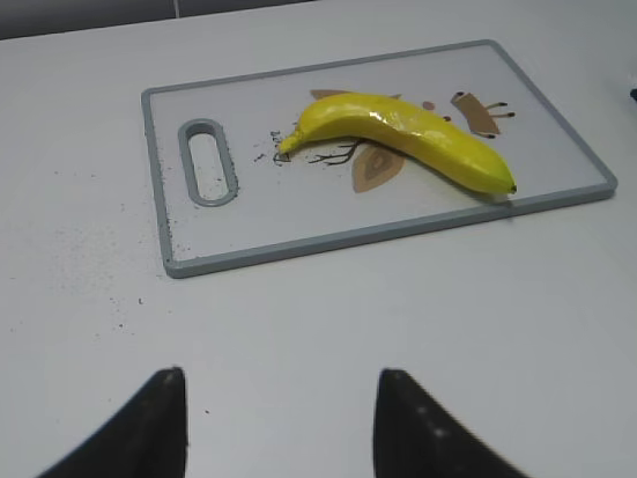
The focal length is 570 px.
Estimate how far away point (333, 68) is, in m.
0.542
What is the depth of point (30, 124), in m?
0.513
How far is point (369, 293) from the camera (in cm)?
38.6
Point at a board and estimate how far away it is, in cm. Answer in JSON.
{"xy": [244, 232], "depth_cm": 41.7}
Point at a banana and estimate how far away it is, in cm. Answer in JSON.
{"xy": [407, 130], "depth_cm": 43.9}
